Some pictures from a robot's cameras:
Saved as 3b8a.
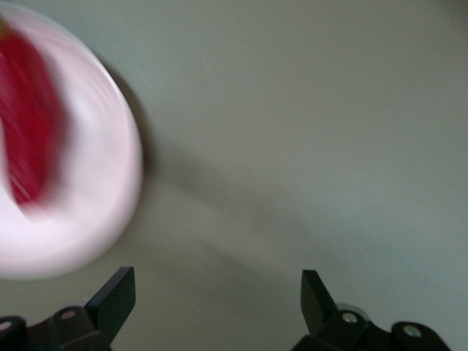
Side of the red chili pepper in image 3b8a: left.
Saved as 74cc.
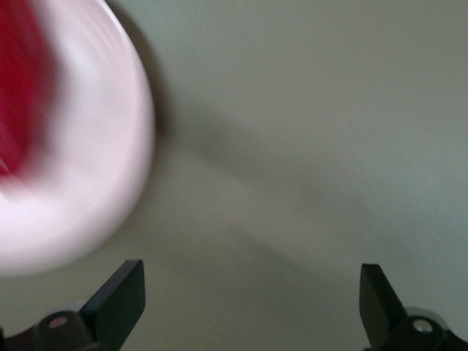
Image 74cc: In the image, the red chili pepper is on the left.
